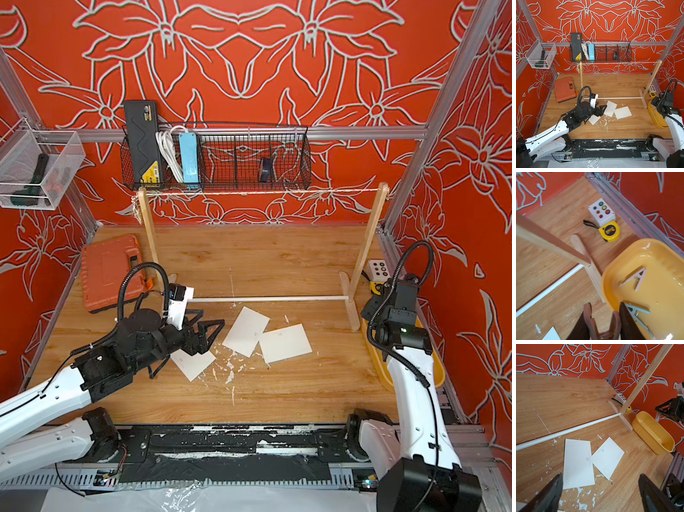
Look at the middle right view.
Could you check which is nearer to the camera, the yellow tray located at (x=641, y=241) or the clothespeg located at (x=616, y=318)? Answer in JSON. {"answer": "clothespeg"}
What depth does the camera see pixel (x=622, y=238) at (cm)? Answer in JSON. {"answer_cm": 28.6}
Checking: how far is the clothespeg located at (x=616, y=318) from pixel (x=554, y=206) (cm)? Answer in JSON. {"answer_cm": 46.6}
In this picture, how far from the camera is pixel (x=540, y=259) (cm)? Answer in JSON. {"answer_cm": 34.8}
